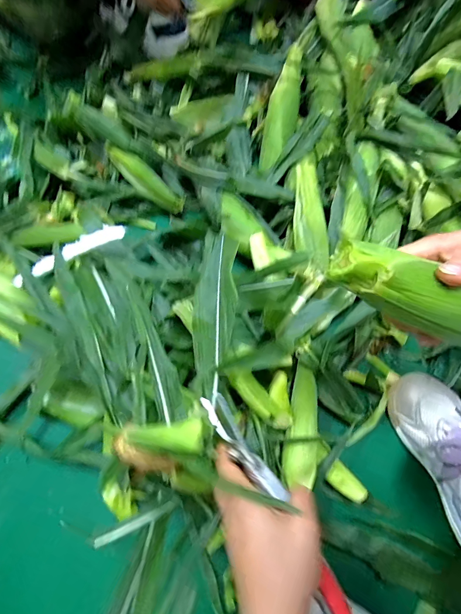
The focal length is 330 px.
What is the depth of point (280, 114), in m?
0.58
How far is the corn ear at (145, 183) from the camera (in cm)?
60.5
